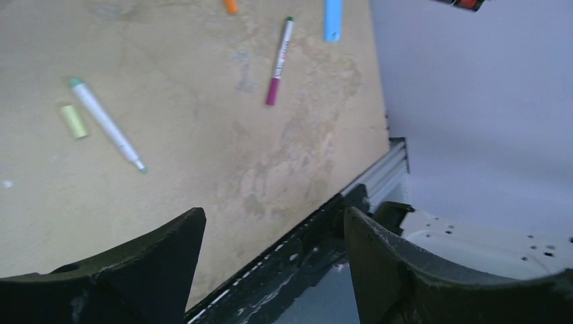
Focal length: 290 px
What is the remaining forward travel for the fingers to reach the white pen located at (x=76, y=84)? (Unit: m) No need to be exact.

0.16

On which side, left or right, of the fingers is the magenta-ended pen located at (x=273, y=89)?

left

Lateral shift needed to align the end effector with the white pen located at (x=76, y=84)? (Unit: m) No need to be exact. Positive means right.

-0.19

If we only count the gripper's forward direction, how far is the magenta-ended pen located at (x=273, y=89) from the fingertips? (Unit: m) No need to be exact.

0.29

